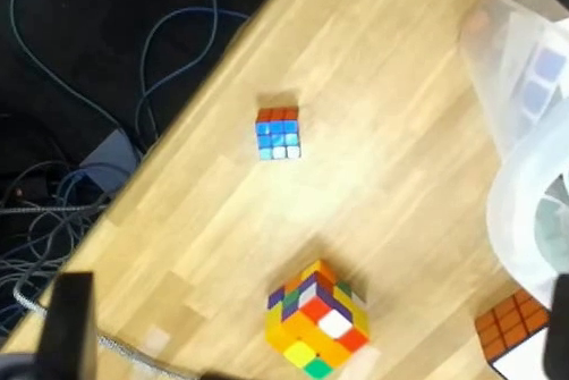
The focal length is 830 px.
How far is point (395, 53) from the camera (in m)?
0.584
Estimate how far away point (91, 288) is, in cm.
14.5
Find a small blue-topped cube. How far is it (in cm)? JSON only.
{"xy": [278, 120], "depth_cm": 59.3}
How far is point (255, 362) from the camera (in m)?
0.704
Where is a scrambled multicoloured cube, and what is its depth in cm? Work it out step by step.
Location: (313, 307)
Endpoints: (283, 287), (348, 357)
Span in the image = √((348 − 283)² + (357 − 287)²) = 96 px
Actual span ≈ 7.1 cm
Depth = focal length × actual span ÷ span in the image = 830 × 7.1 ÷ 96 = 61.4 cm
